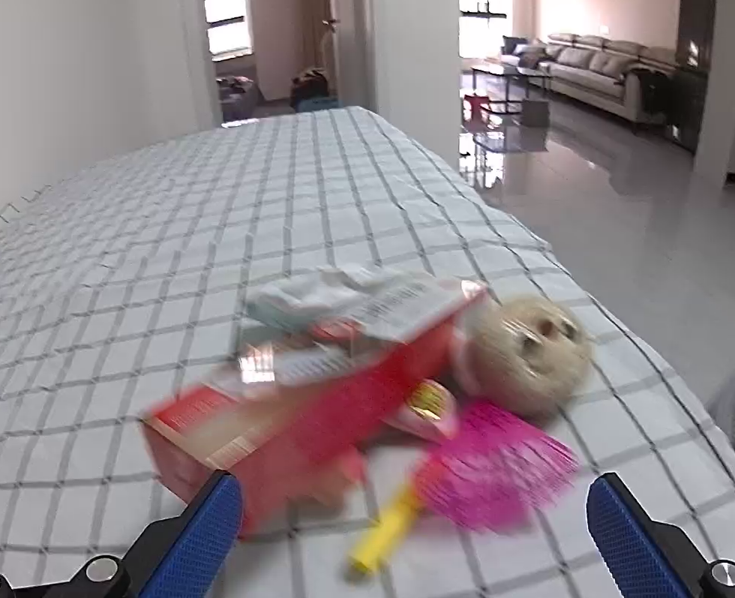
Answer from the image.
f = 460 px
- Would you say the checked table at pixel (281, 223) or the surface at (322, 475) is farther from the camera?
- The checked table at pixel (281, 223).
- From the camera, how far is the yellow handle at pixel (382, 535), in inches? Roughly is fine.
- 7 inches.
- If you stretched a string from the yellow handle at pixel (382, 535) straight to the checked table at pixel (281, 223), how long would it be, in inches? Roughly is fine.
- 14 inches.
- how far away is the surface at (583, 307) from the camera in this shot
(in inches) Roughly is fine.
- 12 inches.
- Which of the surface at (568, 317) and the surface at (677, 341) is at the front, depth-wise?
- The surface at (568, 317).
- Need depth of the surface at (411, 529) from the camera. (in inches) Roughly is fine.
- 7 inches.
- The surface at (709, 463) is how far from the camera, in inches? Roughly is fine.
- 7 inches.
